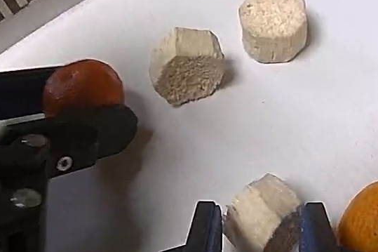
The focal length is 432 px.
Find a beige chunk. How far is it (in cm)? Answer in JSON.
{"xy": [264, 229], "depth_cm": 12.0}
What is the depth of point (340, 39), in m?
0.18
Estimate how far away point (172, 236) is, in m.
0.14
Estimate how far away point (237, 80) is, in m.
0.18
